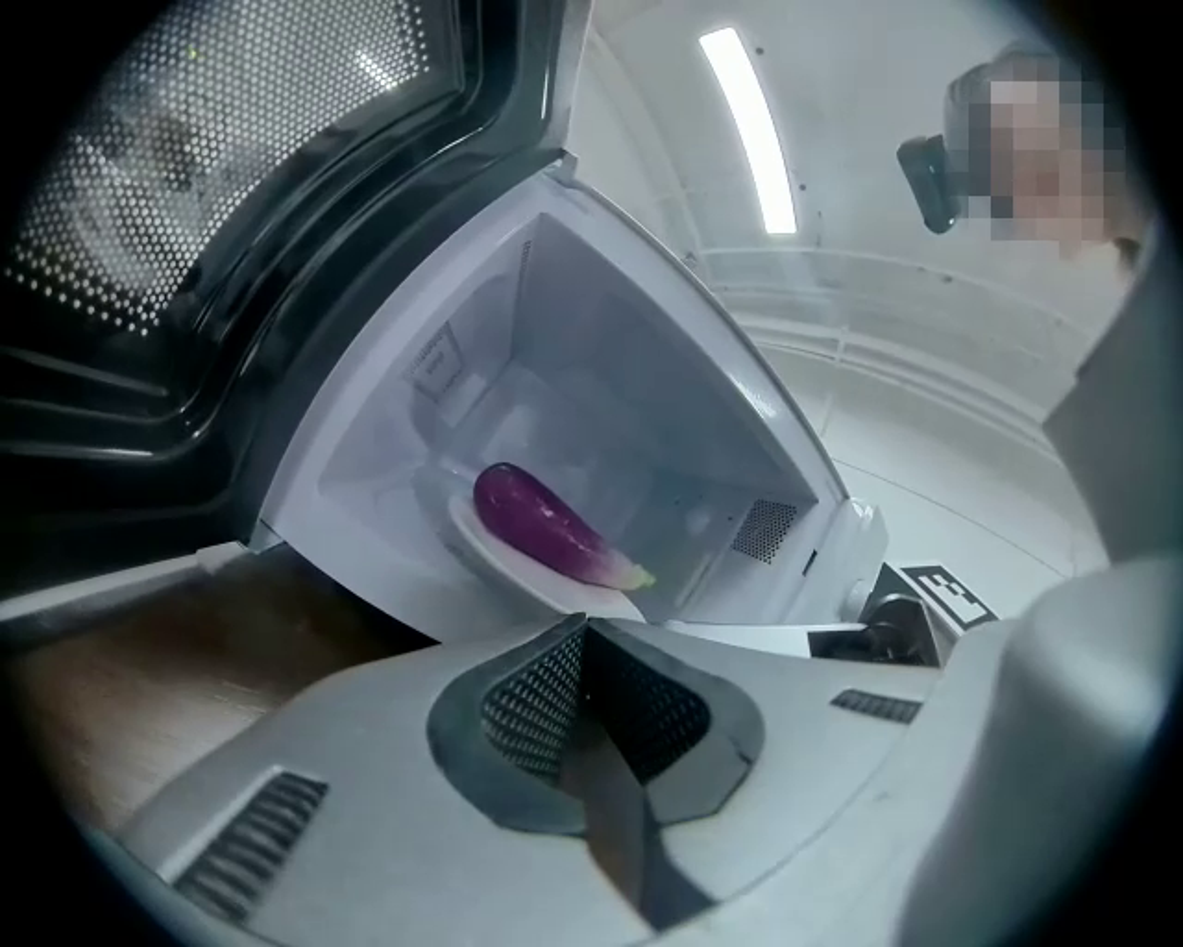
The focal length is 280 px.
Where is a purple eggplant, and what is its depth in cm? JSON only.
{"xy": [520, 507], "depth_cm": 16.6}
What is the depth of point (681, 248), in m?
2.219
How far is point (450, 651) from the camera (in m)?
0.070
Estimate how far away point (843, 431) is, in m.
1.700
